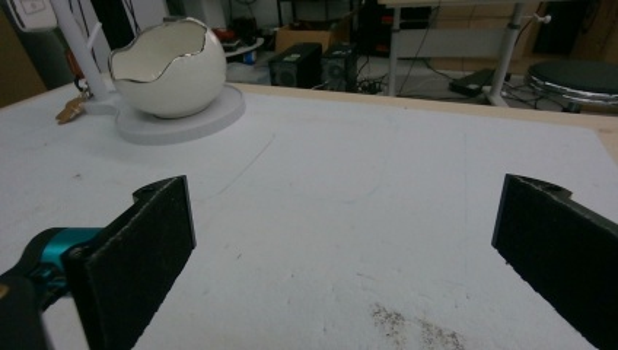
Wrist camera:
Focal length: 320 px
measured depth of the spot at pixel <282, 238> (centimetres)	23.5
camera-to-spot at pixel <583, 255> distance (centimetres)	6.8
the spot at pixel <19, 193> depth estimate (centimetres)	30.7
